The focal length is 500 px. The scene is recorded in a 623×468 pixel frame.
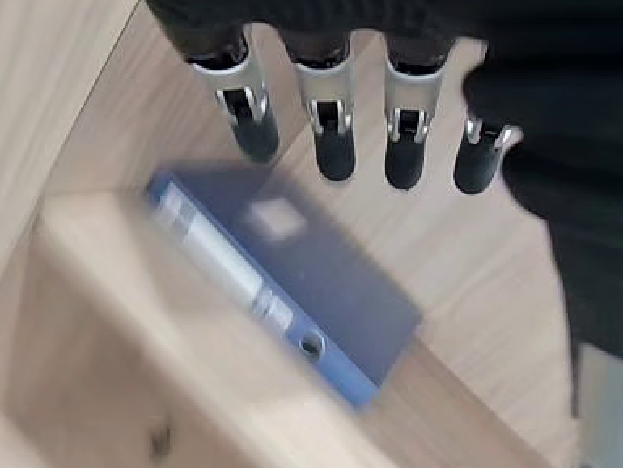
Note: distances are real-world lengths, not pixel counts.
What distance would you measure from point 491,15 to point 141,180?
0.440m

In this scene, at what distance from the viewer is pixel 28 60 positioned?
32.3 centimetres

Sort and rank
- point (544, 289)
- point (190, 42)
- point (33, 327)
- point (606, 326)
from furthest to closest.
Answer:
point (544, 289) > point (33, 327) > point (190, 42) > point (606, 326)

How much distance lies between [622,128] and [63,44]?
13.36 inches

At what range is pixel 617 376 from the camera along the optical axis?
0.209 ft

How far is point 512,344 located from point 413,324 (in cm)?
13.0

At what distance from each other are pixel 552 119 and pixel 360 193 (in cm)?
59.1

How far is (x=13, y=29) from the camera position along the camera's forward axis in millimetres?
307

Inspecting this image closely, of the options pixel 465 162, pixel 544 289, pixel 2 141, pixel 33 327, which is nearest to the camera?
pixel 465 162

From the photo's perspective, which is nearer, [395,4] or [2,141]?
[395,4]

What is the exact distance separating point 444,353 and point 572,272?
0.609m

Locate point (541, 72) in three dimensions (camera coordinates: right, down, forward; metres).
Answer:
(0.026, -0.018, 0.057)

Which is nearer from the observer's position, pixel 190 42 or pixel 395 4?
pixel 395 4

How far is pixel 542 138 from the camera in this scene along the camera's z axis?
0.062 m

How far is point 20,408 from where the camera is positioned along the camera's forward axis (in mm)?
503

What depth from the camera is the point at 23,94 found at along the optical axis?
334mm

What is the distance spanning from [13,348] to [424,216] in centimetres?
44.8

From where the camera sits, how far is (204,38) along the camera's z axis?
10.3 centimetres

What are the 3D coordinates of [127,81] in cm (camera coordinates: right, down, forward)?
(-12.1, -10.0, 37.5)

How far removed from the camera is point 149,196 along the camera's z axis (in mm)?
479

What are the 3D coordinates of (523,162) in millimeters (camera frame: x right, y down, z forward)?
(28, -10, 67)

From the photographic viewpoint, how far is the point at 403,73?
0.145 meters
